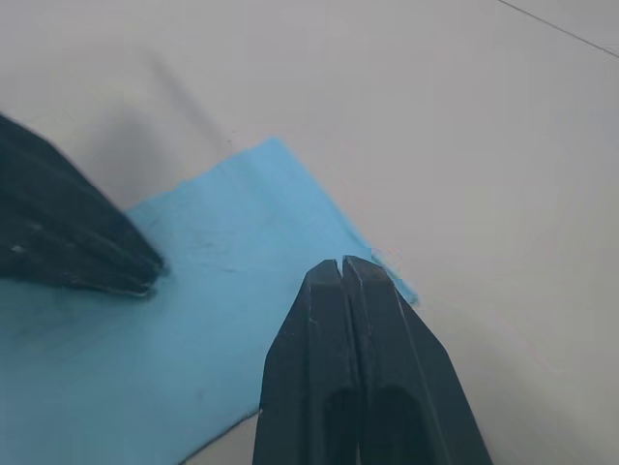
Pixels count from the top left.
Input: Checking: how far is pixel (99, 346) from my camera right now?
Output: 8.9 cm
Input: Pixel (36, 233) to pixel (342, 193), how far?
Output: 7.9 cm
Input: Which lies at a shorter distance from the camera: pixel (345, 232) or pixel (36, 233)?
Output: Pixel (36, 233)
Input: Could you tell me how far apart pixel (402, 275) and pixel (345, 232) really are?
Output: 2.0 cm
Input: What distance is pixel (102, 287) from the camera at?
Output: 8.8 cm
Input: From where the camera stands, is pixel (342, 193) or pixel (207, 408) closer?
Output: Pixel (207, 408)
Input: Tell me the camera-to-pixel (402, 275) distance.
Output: 10.2 cm
